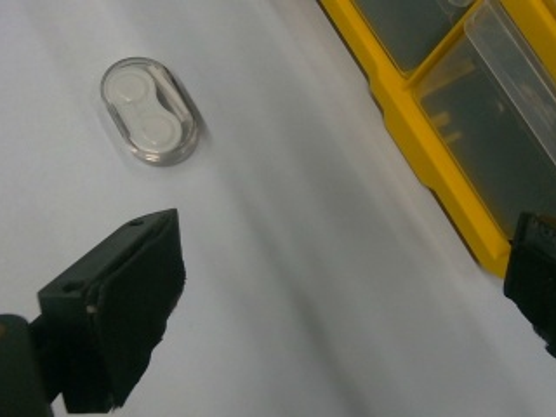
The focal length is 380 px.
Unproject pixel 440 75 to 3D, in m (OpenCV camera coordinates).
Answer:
(0.094, -0.077, 0.211)

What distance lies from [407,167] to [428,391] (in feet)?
0.469

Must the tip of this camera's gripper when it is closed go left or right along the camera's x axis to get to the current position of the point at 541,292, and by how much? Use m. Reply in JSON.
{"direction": "right", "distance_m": 0.038}

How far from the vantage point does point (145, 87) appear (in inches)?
8.58

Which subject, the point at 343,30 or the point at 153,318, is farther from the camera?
the point at 343,30

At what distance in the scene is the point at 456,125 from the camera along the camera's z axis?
0.217 meters

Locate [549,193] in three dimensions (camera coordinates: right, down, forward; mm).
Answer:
(137, -7, 179)

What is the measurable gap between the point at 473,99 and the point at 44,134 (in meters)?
0.239

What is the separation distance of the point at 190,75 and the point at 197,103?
0.020m

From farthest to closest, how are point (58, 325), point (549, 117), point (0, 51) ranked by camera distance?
point (0, 51) > point (549, 117) > point (58, 325)

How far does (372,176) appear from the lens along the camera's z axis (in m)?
0.250

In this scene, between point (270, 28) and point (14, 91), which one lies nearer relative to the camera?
point (14, 91)

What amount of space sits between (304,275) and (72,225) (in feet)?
0.430

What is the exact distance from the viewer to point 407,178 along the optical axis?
0.254m

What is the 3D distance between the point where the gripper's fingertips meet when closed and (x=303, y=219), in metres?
0.122

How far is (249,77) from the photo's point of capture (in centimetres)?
25.3

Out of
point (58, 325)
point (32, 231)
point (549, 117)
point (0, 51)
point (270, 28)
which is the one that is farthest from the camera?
point (270, 28)

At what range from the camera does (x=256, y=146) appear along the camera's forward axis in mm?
241

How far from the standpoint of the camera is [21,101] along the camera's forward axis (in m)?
0.223

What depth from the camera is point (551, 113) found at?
158 millimetres

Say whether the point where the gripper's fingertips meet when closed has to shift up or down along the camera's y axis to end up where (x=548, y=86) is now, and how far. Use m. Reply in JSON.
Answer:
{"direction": "up", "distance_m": 0.060}

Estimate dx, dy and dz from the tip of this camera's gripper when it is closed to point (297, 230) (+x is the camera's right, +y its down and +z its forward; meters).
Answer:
(-0.004, 0.007, 0.120)

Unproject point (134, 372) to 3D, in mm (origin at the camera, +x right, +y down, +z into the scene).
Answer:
(-26, 30, 71)

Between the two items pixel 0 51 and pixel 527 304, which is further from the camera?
pixel 0 51

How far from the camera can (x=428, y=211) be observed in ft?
0.821

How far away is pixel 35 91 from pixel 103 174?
0.208 ft

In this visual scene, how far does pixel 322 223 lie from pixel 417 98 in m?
0.101
